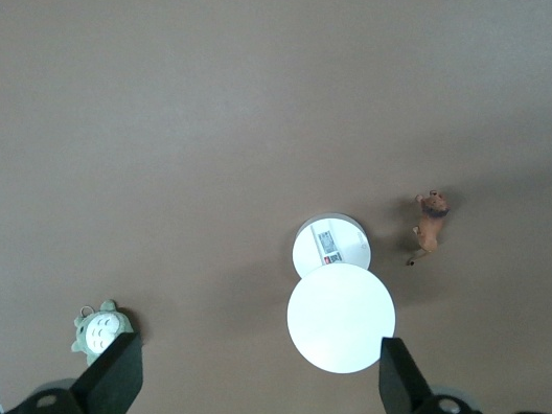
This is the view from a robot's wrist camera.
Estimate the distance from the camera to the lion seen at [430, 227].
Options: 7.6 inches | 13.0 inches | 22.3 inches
22.3 inches
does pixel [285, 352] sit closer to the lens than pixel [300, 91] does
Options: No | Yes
No
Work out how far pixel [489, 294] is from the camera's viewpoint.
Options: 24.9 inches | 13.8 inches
24.9 inches
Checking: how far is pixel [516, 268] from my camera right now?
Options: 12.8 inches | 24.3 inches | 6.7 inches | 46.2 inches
24.3 inches
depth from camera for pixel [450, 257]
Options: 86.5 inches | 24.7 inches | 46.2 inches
24.7 inches
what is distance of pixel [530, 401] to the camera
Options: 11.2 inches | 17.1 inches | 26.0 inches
26.0 inches
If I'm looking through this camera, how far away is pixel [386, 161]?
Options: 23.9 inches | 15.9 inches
23.9 inches
